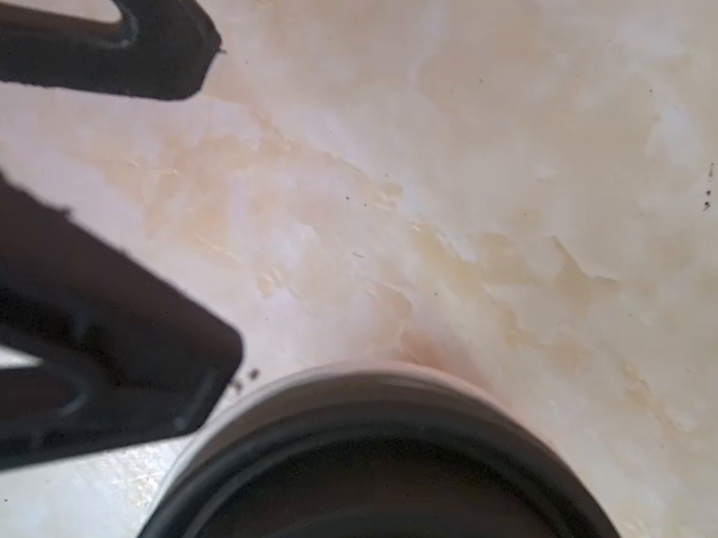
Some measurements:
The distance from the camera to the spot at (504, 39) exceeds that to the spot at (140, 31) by 11 centimetres.
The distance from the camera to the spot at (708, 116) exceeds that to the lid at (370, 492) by 13 centimetres.
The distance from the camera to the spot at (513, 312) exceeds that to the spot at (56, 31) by 10 centimetres.
